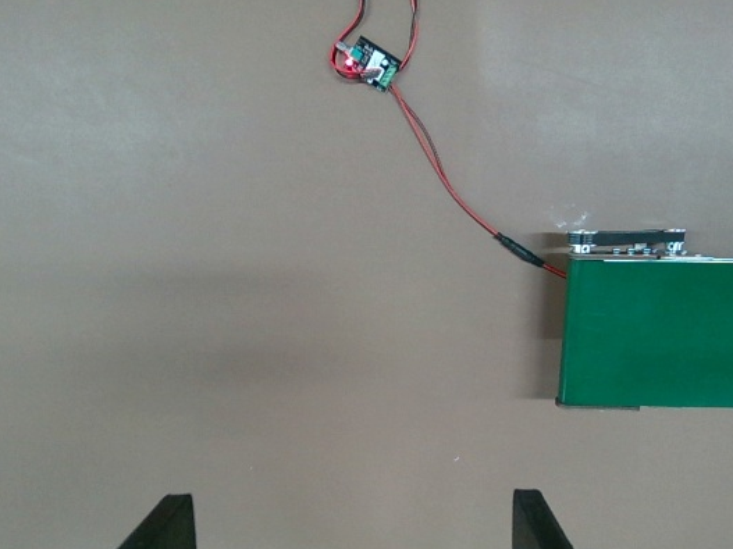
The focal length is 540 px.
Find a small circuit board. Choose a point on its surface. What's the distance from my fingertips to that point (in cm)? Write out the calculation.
Where the fingertips would meet: at (357, 504), depth ≈ 16.4 cm
Small circuit board: at (379, 66), depth ≈ 53.3 cm
Forward = object depth - fingertip depth = 53.3 - 16.4 = 36.9 cm
Right of the fingertips ≈ -0.2 cm
Down from the fingertips ≈ -29.5 cm
Straight-line distance = √(forward² + right² + down²) = √(36.9² + (-0.2)² + (-29.5)²) = 47.2 cm
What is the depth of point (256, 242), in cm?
59.2
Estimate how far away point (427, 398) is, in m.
0.624
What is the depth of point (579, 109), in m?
0.545
